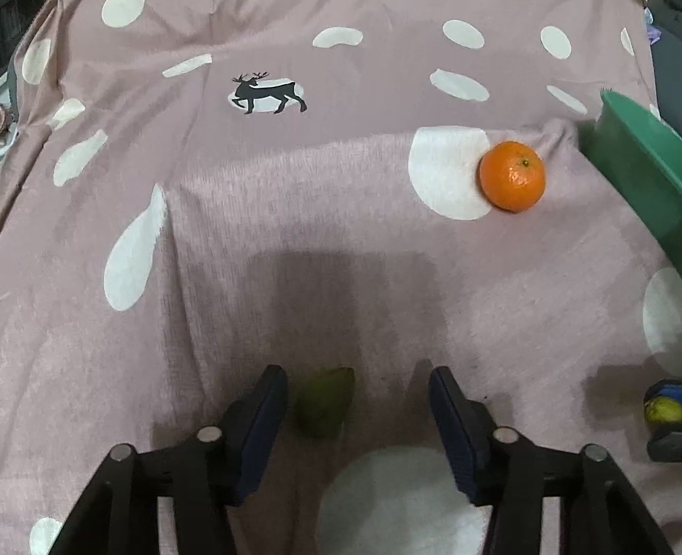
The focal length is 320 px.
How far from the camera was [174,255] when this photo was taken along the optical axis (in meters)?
0.125

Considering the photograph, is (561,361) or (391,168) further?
(391,168)

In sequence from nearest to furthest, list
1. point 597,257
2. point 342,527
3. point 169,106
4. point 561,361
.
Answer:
point 342,527 < point 561,361 < point 597,257 < point 169,106

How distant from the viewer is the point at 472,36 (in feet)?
1.182

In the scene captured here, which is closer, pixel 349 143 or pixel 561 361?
pixel 561 361

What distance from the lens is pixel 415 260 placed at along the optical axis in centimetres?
15.6

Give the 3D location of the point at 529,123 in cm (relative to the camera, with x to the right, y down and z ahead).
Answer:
(18.6, -16.0, 25.4)

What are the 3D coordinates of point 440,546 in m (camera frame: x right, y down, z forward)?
(0.036, 0.103, 0.085)

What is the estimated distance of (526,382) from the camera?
0.122 m

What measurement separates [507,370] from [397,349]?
0.173 ft

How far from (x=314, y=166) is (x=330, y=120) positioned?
0.290ft

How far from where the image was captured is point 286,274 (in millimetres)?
142

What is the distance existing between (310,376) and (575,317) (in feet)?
0.460

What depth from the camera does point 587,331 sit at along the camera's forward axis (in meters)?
0.132

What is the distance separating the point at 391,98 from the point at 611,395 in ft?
0.910

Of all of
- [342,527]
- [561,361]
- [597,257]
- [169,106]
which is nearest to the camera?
[342,527]

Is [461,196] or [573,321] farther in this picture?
[461,196]

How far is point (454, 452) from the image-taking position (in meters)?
0.079

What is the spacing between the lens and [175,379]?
0.309 feet

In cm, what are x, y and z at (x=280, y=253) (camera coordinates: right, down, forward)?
(-2.8, -1.1, 14.6)

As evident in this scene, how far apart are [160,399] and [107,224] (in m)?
0.138

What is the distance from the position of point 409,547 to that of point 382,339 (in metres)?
0.089

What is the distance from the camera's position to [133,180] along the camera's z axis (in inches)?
7.16
